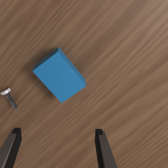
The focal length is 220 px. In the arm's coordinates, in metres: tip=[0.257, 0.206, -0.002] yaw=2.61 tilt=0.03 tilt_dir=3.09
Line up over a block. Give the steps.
Block: at (59, 75)
Spot straight below the gripper: (60, 85)
Error right in the picture ≈ -0.002 m
Error up in the picture ≈ 0.013 m
Picture right, in the arm's axes = (cos(yaw), sin(yaw)) = (cos(2.61), sin(2.61)) = (-0.862, 0.507)
Picture up, in the arm's axes = (-sin(yaw), cos(yaw)) = (-0.507, -0.862)
Move = error right * picture right + error up * picture up = -0.002 * (-0.862, 0.507) + 0.013 * (-0.507, -0.862) = (-0.005, -0.012) m
Goal = tip + move = (0.257, 0.206) + (-0.005, -0.012) = (0.252, 0.194) m
Length of the move = sqrt((-0.005)^2 + (-0.012)^2) = 0.013 m
Lined up before moving (within 0.02 m)? 0.013 < 0.02, so yes
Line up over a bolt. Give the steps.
Bolt: at (9, 96)
Spot straight below the gripper: (60, 85)
Error right in the picture ≈ -0.070 m
Error up in the picture ≈ -0.024 m
Picture right, in the arm's axes = (cos(yaw), sin(yaw)) = (cos(2.61), sin(2.61)) = (-0.862, 0.507)
Picture up, in the arm's axes = (-sin(yaw), cos(yaw)) = (-0.507, -0.862)
Move = error right * picture right + error up * picture up = -0.070 * (-0.862, 0.507) + (-0.024) * (-0.507, -0.862) = (0.073, -0.015) m
Goal = tip + move = (0.257, 0.206) + (0.073, -0.015) = (0.330, 0.191) m
Length of the move = sqrt(0.073^2 + (-0.015)^2) = 0.075 m
Lined up before moving (within 0.02 m)? 0.075 >= 0.02, so no
